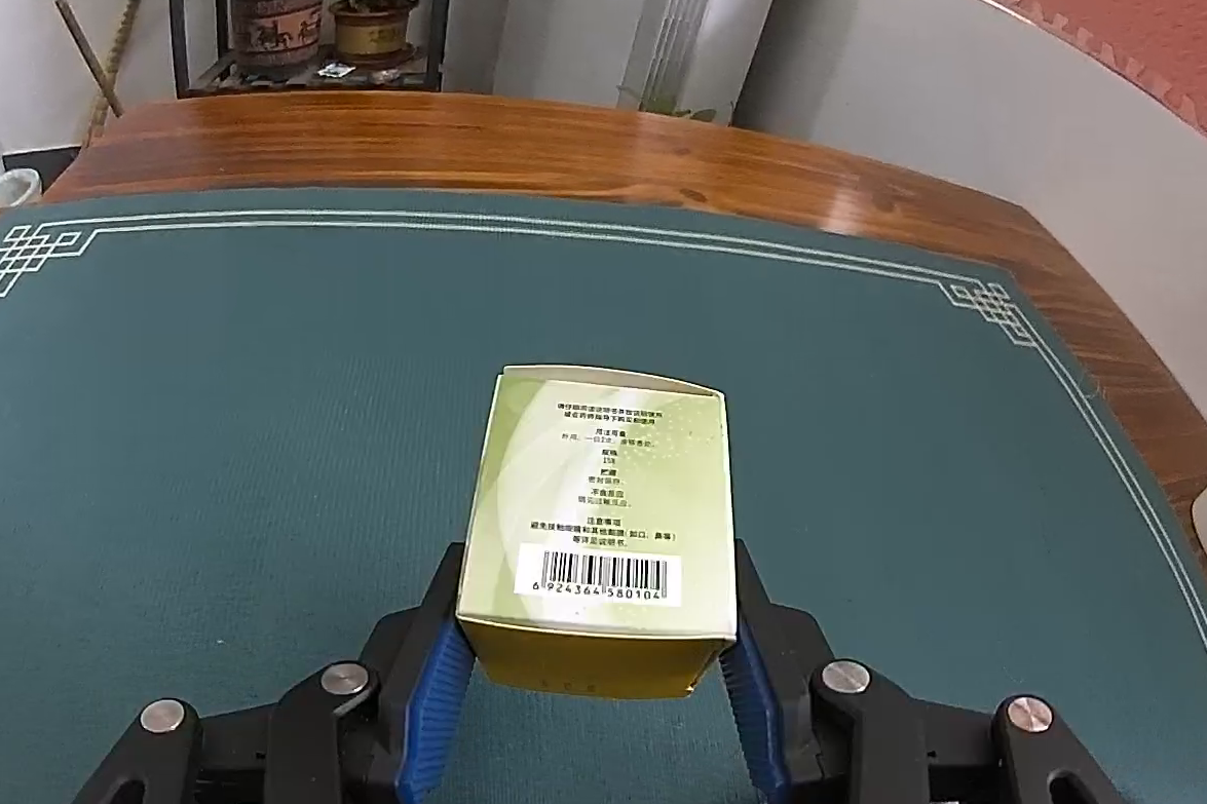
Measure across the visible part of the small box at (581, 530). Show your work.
Actual size: about 4.1 cm
Edge pixels: (472, 518), (732, 547)
Size in the image = sqrt((732 - 472)^2 + (547 - 518)^2) = 262 px
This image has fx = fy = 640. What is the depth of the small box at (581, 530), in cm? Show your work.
Depth = focal length * actual size / size in the image = 640 * 4.1 / 262 = 10.0 cm
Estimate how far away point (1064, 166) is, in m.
0.559
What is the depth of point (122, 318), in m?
0.228
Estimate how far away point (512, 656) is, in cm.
9.5
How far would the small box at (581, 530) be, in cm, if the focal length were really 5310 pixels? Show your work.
Depth = focal length * actual size / size in the image = 5310 * 4.1 / 262 = 83.1 cm
